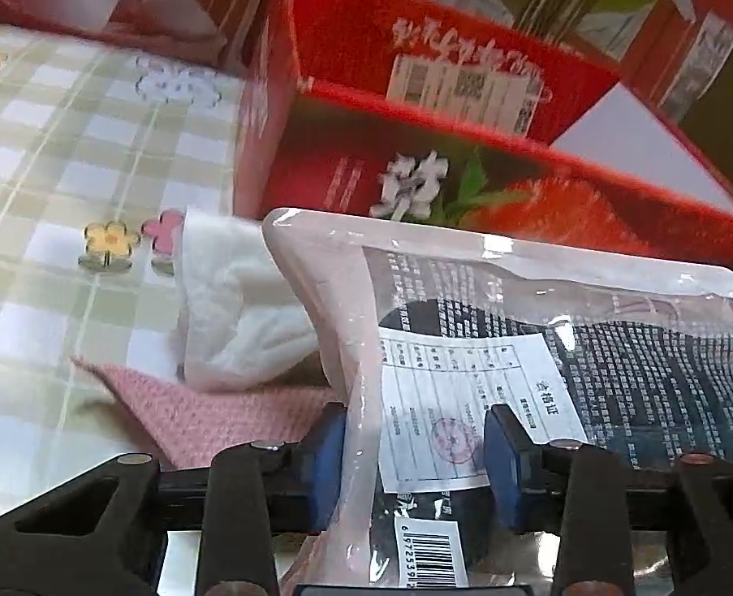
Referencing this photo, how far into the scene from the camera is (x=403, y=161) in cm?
24.9

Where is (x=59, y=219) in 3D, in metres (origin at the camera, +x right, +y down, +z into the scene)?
(-0.167, -0.041, 0.291)

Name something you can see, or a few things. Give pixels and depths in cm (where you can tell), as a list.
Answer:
- clear plastic bag (629,343)
- red strawberry box (329,173): 24.9 cm
- pink knitted cloth (207,416): 20.9 cm
- white cloth (239,311): 23.1 cm

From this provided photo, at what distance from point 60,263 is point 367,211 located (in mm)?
155

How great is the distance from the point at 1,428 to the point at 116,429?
0.049 m

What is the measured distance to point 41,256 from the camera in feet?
0.882

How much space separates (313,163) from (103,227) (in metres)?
0.133

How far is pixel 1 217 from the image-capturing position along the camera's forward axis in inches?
10.86

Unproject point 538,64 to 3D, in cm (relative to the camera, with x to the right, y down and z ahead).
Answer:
(13.5, -18.5, 43.4)

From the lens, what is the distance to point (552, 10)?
0.561m

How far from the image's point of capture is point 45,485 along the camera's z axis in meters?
0.191

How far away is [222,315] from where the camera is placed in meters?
0.226

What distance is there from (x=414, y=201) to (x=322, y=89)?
66 millimetres

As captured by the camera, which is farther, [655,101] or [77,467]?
[655,101]

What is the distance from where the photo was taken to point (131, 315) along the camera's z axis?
26.6 cm

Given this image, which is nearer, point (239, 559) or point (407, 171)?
point (239, 559)

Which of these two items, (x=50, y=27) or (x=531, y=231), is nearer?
(x=531, y=231)

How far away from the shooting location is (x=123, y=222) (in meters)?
0.307
